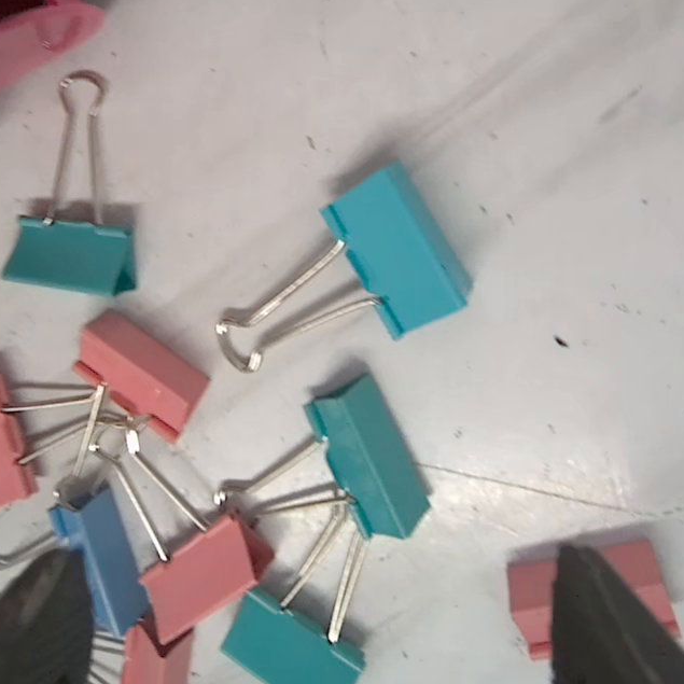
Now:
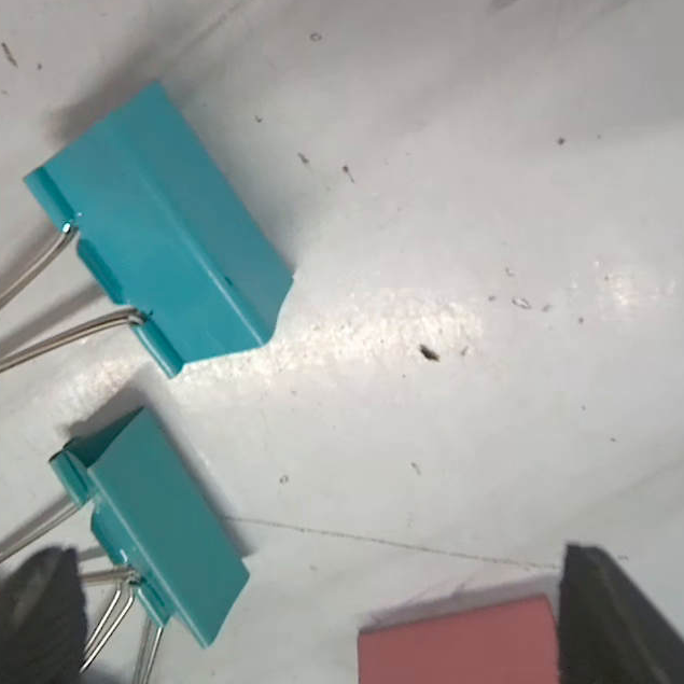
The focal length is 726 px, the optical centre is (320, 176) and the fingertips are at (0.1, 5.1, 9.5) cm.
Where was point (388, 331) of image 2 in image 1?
[533, 324]
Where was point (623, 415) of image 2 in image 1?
out of view
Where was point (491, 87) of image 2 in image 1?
[599, 168]
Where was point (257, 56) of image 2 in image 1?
[458, 147]
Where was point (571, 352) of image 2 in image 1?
[658, 345]
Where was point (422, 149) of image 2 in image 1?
[557, 204]
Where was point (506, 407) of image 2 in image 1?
[614, 384]
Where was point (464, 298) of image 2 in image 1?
[584, 303]
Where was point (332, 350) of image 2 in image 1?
[495, 337]
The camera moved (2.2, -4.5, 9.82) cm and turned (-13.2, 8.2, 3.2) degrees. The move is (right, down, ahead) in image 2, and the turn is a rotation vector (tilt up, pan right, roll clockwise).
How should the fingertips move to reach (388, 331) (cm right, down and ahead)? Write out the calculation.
Same point in image 1: (533, 324)
Lens distortion: small
Without the rotation = (533, 324) rotated by (13.2, -8.2, -3.2) degrees = (424, 144)
Disparity in y = 144 - 331 = -187 px
Pixels from centre = 144 - 176 = -32 px
Depth = (focal length · move down - pixels from centre · move ahead) / disparity = (726 · (-4.5) - (-32) · 9.82) / (-187) = (-3267 - (-314.24)) / (-187) = -2952.76 / (-187) = 15.8 cm
Right of the camera ≈ 1.5 cm
Down from the camera ≈ 3.1 cm
From the fingertips = (right, down, depth) - fingertips = (1.5, 3.1, 15.8) - (0.1, 5.1, 9.5) = (1.4, -2.0, 6.3) cm
Is that point where the fingertips would close? no
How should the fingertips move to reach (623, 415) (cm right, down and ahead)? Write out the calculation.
Same point in image 1: out of view, so can't triangulate
Depth ≈ 15.4 cm
Right of the camera ≈ 6.4 cm
Down from the camera ≈ 4.7 cm
From the fingertips = (right, down, depth) - fingertips = (6.4, 4.7, 15.4) - (0.1, 5.1, 9.5) = (6.3, -0.4, 5.9) cm
Is that point where the fingertips would close? no
